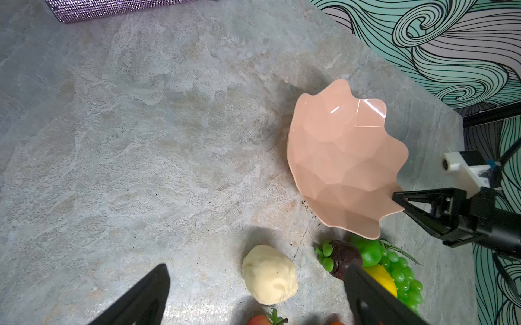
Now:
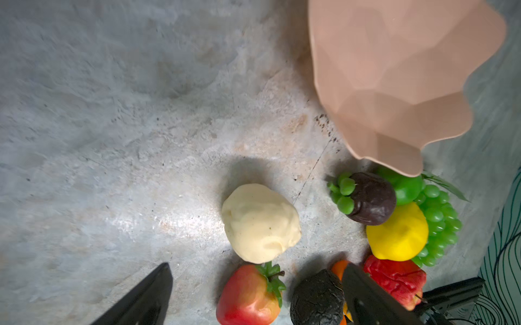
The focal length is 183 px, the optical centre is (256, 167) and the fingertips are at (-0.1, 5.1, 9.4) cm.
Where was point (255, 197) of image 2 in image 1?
[266, 252]
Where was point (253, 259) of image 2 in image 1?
[266, 298]
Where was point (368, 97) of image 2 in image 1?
[337, 188]
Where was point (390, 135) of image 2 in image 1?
[355, 212]
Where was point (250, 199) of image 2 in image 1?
[264, 253]
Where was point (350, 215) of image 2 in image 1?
[332, 273]
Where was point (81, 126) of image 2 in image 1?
[170, 206]
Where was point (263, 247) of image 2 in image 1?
[273, 287]
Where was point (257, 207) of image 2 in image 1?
[268, 258]
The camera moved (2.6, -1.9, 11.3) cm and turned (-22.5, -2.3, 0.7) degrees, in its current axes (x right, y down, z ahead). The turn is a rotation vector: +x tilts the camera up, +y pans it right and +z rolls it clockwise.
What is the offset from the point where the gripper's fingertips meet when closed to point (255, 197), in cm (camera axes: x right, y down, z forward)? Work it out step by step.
In image 1: (266, 252)
Lens distortion: small, but non-square pixels can throw off triangulation
Depth by eye: about 16.2 cm
Right of the camera: about -0.1 cm
Down from the camera: about 2.5 cm
From the fingertips = (right, down, depth) - fingertips = (-0.1, 2.5, 16.2) - (-0.1, 5.1, 9.4) = (0.0, -2.6, 6.8) cm
If I closed now, would that point be between the fingertips? no
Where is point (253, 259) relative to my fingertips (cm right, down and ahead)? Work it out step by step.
In image 1: (266, 298)
Lens distortion: small, but non-square pixels can throw off triangulation
Depth by eye: about 15.7 cm
Right of the camera: about -0.3 cm
Down from the camera: about 7.4 cm
From the fingertips = (right, down, depth) - fingertips = (-0.3, 7.4, 15.7) - (-0.1, 5.1, 9.4) = (-0.2, 2.3, 6.3) cm
If I closed now, would that point be between the fingertips? no
